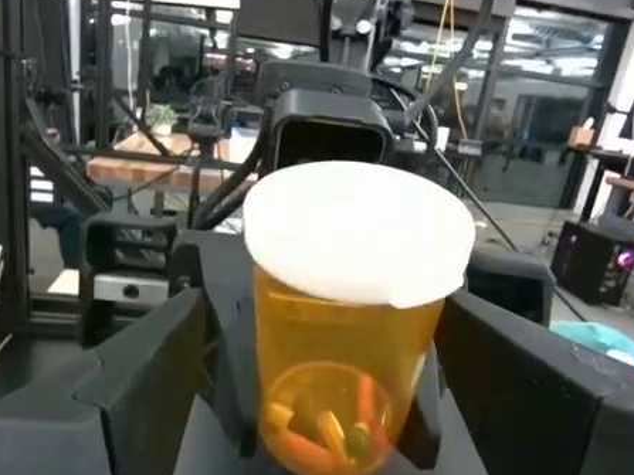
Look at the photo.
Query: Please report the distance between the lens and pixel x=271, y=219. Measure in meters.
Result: 0.09
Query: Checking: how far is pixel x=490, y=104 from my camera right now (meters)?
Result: 5.12
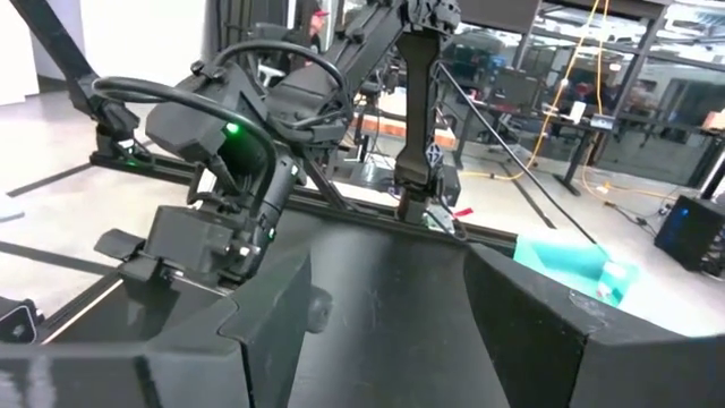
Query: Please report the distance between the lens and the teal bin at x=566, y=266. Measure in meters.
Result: 0.65
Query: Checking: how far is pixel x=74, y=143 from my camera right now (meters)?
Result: 2.99
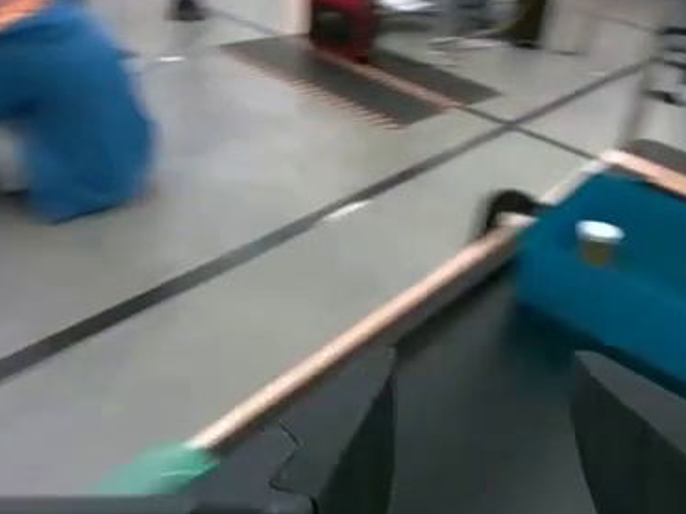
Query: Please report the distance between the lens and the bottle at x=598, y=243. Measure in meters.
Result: 0.51
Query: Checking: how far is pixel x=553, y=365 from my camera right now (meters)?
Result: 0.45
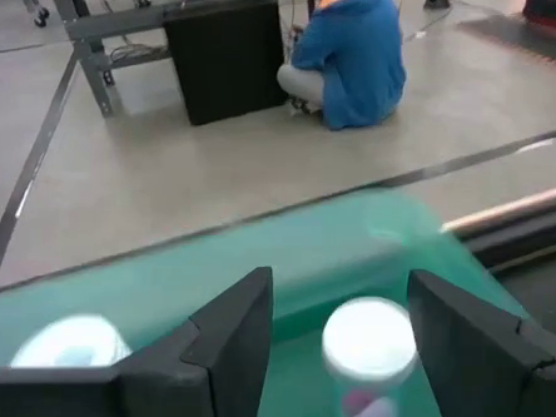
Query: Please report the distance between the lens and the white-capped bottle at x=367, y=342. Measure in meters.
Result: 0.11
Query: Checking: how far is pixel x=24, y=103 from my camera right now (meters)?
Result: 2.86
